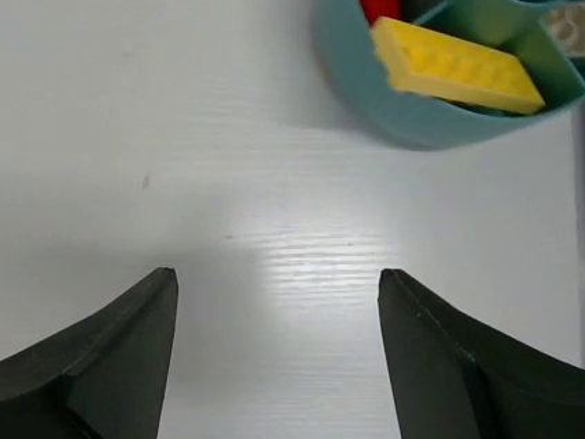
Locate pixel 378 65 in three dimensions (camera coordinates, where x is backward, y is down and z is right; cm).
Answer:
(-23.8, -6.8, 3.8)

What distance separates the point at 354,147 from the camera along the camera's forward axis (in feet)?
1.075

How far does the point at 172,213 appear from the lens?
308mm

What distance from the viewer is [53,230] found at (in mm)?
297

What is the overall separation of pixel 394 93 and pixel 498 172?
129mm

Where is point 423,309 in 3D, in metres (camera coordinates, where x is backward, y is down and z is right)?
(-0.110, 0.018, 0.026)

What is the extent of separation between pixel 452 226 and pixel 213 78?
0.557 feet

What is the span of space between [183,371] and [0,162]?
0.502 feet

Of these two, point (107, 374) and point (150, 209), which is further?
point (150, 209)

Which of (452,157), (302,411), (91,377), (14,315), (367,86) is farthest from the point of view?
(452,157)

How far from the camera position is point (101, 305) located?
0.299 metres

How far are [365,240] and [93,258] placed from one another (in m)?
0.156

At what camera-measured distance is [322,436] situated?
12.40 inches

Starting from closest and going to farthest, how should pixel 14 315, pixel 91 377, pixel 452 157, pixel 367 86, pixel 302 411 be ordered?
pixel 91 377, pixel 367 86, pixel 14 315, pixel 302 411, pixel 452 157

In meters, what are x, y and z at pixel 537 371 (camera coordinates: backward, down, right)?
(-0.079, 0.022, 0.035)

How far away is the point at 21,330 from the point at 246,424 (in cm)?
13.4

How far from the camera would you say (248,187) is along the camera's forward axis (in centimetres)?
31.6

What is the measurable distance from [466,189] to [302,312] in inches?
5.00

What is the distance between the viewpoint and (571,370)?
0.264 feet

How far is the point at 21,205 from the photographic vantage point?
29.5cm

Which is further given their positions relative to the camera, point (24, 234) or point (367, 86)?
point (24, 234)

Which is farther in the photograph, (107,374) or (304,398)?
(304,398)

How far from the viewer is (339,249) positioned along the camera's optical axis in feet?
1.059
